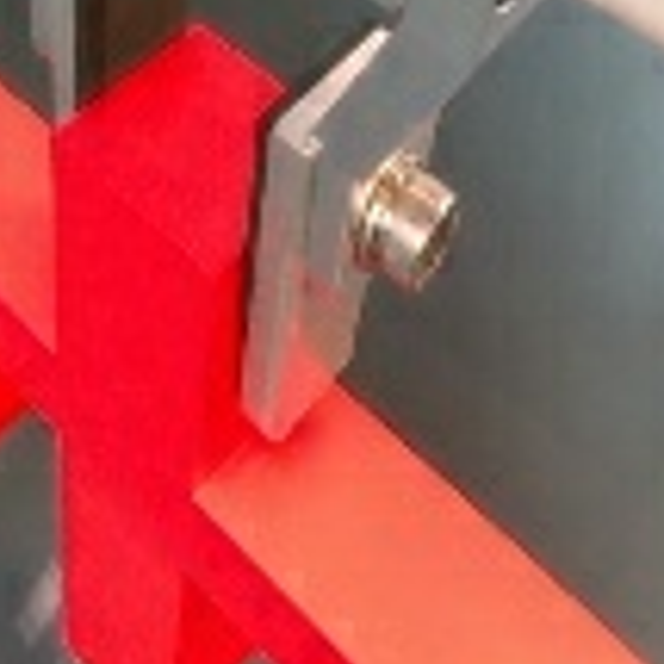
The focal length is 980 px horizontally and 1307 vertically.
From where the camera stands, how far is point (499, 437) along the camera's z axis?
9.20 inches

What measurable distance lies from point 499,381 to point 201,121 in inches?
4.48

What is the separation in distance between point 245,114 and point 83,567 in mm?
77

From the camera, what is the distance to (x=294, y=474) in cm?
15.3

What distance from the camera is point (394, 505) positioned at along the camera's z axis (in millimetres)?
153

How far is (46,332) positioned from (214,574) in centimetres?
4.2

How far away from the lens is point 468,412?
236 millimetres

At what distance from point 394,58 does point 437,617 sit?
6.4 centimetres

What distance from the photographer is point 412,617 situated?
0.468ft

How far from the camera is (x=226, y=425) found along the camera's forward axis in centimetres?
14.7

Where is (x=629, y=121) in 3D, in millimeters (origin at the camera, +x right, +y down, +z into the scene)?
(62, -33, 231)

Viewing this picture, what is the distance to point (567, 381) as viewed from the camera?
0.755 feet

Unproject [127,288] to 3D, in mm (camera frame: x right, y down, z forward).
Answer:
(-29, -5, 138)

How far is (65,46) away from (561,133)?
0.435 feet

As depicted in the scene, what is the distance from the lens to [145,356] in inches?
5.55

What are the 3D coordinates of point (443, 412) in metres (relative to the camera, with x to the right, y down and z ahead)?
(0.025, 0.015, 0.238)

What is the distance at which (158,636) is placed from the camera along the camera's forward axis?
173mm
